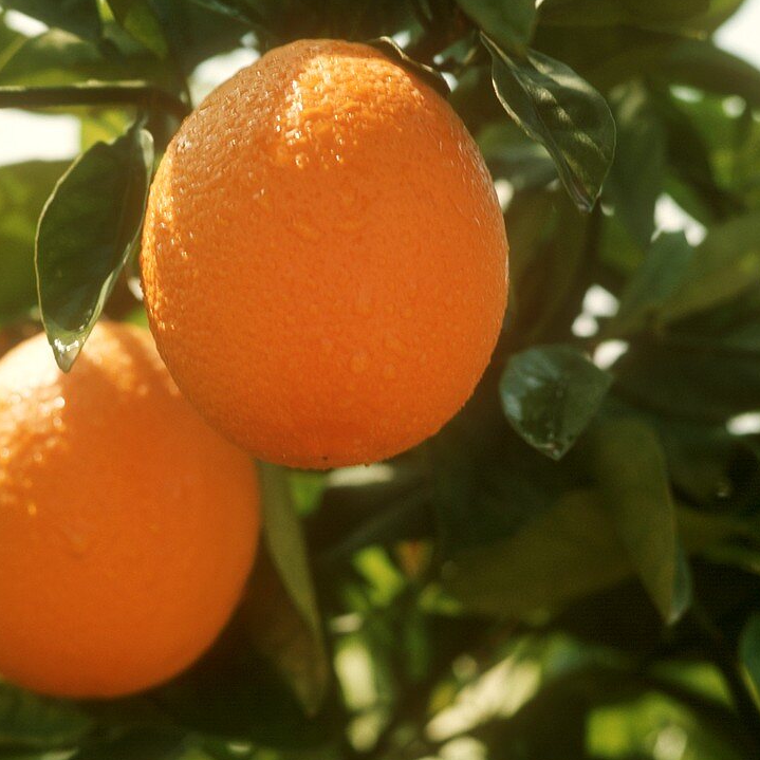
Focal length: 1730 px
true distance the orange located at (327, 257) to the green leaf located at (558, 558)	0.134m
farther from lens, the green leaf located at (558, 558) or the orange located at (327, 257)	the green leaf
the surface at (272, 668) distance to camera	0.419m
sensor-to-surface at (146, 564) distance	0.376m
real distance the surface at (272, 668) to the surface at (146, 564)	0.057m
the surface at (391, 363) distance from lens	0.316m
